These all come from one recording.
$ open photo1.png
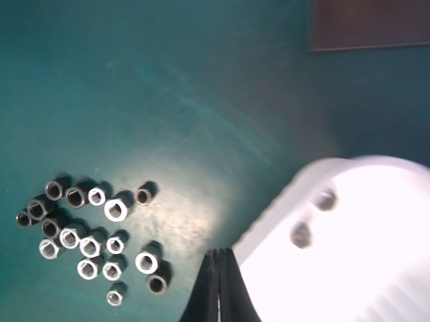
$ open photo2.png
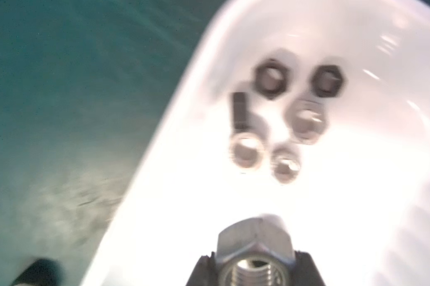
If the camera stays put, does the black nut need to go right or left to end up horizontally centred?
left
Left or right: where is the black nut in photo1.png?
left
